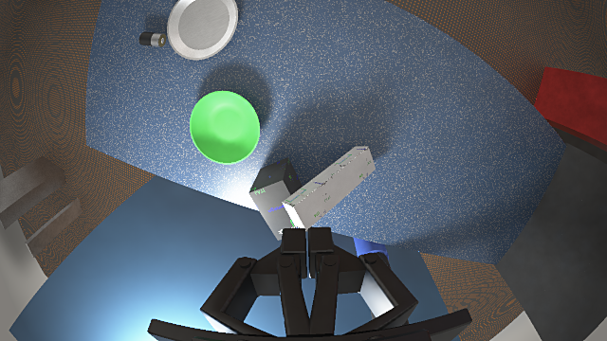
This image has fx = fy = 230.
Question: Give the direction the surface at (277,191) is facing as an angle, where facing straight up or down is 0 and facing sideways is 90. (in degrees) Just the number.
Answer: 0

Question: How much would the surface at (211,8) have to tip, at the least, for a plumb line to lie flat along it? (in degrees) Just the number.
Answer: 90

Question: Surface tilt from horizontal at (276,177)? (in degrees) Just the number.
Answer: 89

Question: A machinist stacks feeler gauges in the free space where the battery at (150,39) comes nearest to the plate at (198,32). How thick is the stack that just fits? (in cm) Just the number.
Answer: 0.9

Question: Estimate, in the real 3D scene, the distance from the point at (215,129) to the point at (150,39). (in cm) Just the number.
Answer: 26.8

